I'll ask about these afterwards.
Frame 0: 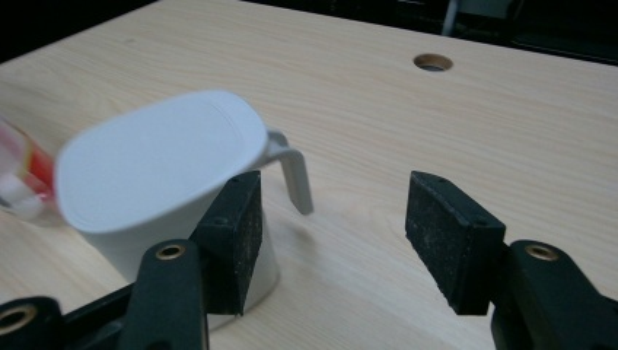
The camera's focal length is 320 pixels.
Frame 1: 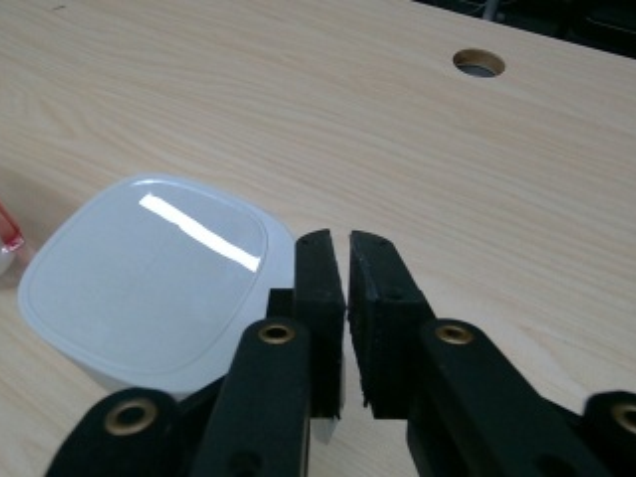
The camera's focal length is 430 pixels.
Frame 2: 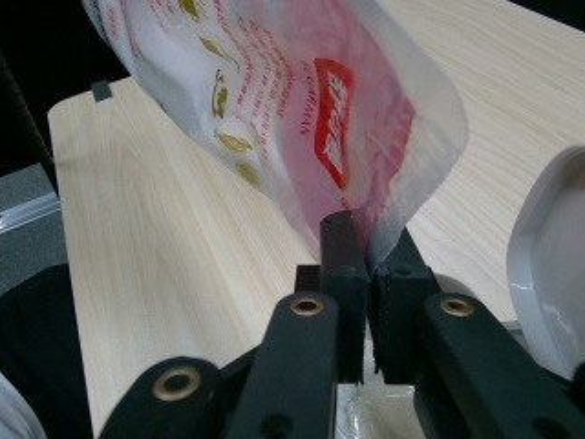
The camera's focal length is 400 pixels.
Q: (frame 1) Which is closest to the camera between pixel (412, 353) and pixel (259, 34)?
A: Pixel (412, 353).
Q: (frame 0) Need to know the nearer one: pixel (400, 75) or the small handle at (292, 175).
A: Going with the small handle at (292, 175).
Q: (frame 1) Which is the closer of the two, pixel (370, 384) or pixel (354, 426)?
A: The closer one is pixel (370, 384).
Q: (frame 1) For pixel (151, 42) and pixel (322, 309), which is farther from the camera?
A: Pixel (151, 42), I'd say.
